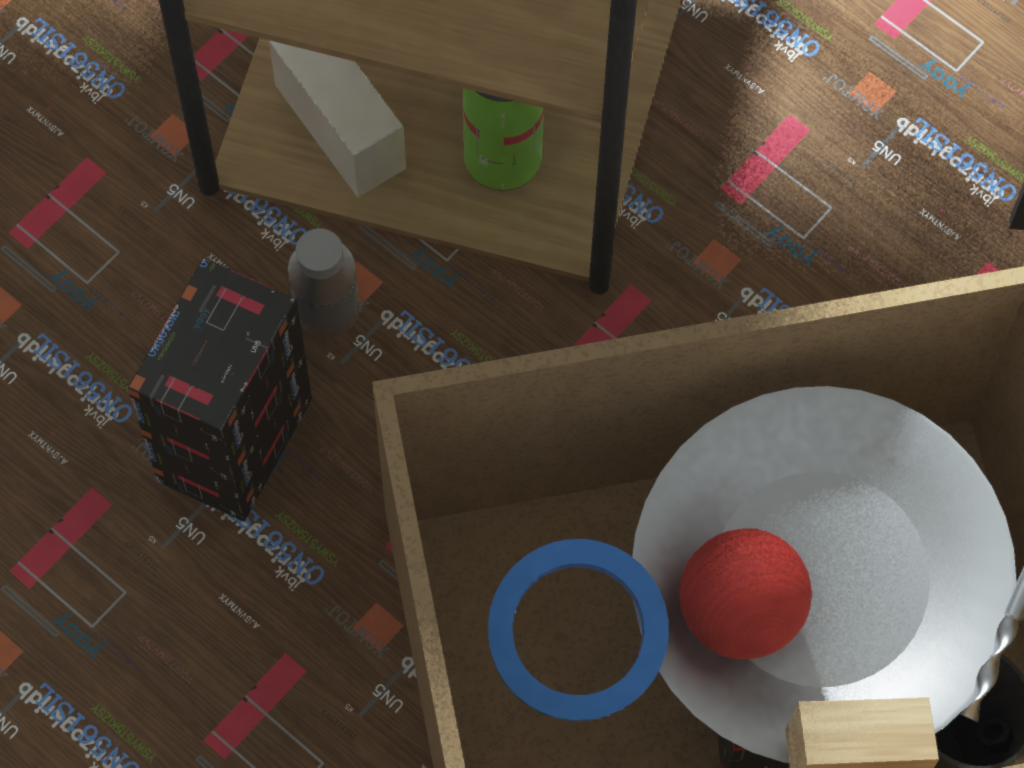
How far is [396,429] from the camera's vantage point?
62.23 inches

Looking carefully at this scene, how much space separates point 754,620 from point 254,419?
13.60 inches

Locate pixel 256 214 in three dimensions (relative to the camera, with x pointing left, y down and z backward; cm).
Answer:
(17.4, -11.5, -187.8)

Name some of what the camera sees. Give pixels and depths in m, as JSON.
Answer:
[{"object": "box", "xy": [222, 389], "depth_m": 1.654}]

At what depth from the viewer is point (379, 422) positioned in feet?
5.215

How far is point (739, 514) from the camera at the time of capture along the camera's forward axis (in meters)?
1.648

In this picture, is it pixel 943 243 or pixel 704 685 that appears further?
pixel 943 243

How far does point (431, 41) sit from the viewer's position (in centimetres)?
166.3

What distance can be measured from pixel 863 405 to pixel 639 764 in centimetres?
27.4

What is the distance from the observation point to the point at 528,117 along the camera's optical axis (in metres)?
1.789

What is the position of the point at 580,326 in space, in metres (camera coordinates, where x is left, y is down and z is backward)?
(-0.046, -0.038, -1.847)

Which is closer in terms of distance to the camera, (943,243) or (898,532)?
(898,532)

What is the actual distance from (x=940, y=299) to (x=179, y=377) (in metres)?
0.454

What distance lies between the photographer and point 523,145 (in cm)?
182.1

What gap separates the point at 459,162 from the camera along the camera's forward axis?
1.886m

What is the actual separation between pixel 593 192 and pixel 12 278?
0.396 metres

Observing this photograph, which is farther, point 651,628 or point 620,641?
point 620,641

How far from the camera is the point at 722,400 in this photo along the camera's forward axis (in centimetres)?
169.9
